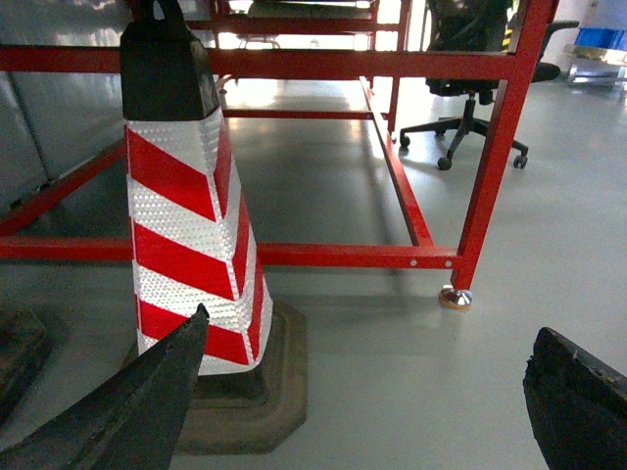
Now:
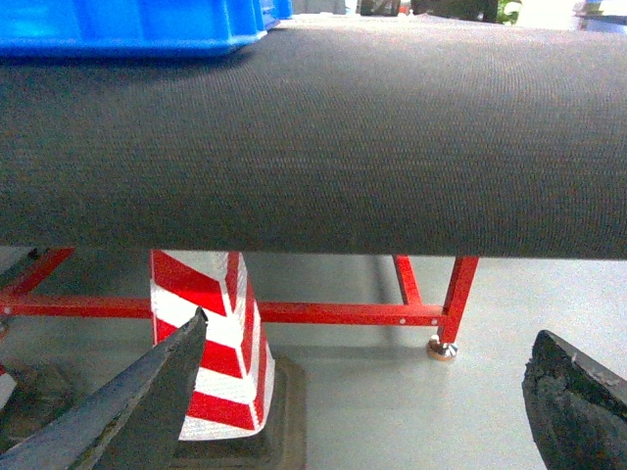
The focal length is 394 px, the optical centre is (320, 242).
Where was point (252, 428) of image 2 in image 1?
[246, 362]
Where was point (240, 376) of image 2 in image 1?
[232, 297]
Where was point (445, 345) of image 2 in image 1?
[459, 292]
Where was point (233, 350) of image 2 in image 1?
[223, 264]
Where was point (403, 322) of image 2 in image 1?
[414, 264]
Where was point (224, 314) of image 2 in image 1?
[213, 219]
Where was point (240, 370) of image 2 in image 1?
[231, 290]
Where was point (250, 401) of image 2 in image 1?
[243, 330]
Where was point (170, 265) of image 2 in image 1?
[150, 155]
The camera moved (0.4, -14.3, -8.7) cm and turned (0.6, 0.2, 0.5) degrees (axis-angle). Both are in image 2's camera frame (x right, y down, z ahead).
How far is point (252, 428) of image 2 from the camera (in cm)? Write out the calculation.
Same point in image 1: (246, 362)
Lens distortion: small
With the camera's turn undone = (246, 362) rotated by (-0.6, -0.2, -0.5) degrees = (245, 367)
Parallax in y = 367 - 428 = -61 px
Pixels from centre = 367 - 242 = 125 px
Depth = (focal length × move down - pixels from centre × move ahead) / parallax = (394 × (-14.3) - 125 × (-8.7)) / (-61) = (-5634.2 - (-1087.5)) / (-61) = -4546.7 / (-61) = 74.5 cm
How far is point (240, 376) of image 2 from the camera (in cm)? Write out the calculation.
Same point in image 1: (232, 297)
Lens distortion: small
With the camera's turn undone = (232, 297) rotated by (-0.6, -0.2, -0.5) degrees = (231, 302)
Parallax in y = 302 - 376 = -74 px
Pixels from centre = 302 - 242 = 60 px
Depth = (focal length × move down - pixels from centre × move ahead) / parallax = (394 × (-14.3) - 60 × (-8.7)) / (-74) = (-5634.2 - (-522)) / (-74) = -5112.2 / (-74) = 69.1 cm
